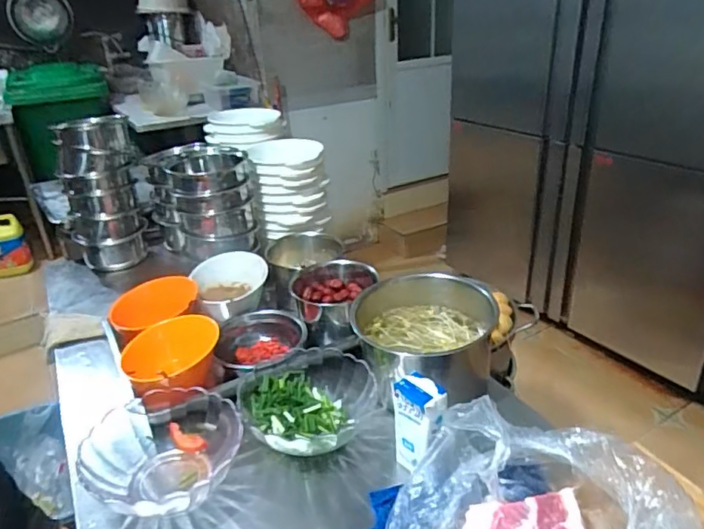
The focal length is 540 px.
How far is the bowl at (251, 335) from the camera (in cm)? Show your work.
Opposite edges: (216, 356), (300, 319)
Actual size ≈ 15.4 cm
Size in pixels = √((300 - 216)² + (356 - 319)²) = 92 px
Depth = focal length · actual size / size in pixels = 540 · 15.4 / 92 = 90.4 cm
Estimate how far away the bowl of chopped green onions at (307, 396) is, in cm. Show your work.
Opposite edges: (236, 396), (379, 396)
Actual size ≈ 20.7 cm
Size in pixels = 379 - 236 = 143 px
Depth = focal length · actual size / size in pixels = 540 · 20.7 / 143 = 78.2 cm
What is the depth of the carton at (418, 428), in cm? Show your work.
Opposite edges: (405, 375), (411, 471)
Actual size ≈ 12.1 cm
Size in pixels = √((411 - 405)² + (471 - 375)²) = 96 px
Depth = focal length · actual size / size in pixels = 540 · 12.1 / 96 = 68.1 cm
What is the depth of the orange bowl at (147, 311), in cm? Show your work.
Opposite edges: (111, 325), (195, 282)
Actual size ≈ 16.5 cm
Size in pixels = √((195 - 111)² + (325 - 282)²) = 94 px
Depth = focal length · actual size / size in pixels = 540 · 16.5 / 94 = 94.8 cm
